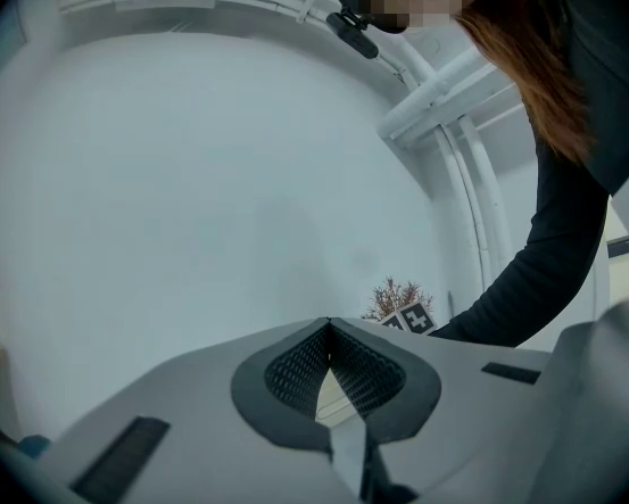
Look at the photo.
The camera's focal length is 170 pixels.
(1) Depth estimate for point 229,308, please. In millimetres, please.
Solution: approximately 547 mm
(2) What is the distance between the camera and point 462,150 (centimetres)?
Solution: approximately 81.6 cm
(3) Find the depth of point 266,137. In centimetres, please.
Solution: approximately 66.2 cm
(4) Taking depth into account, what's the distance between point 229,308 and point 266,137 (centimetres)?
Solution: approximately 71.8 cm
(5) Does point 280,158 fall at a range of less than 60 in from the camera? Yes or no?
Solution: yes
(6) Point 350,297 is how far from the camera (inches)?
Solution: approximately 29.3 in
